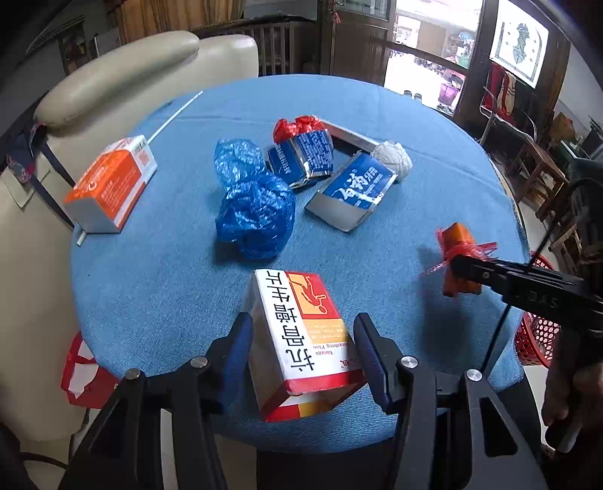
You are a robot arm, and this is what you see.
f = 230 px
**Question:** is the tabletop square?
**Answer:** no, it's round

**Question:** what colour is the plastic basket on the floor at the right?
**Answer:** red

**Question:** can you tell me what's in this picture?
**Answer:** a gripper is reaching for a small box on a cloth-covered table scattered with other boxes and crumpled plastic, while another robot arm holds a wrapped item on the right.

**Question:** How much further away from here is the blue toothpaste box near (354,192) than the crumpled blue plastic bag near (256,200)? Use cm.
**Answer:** approximately 3.9 centimeters

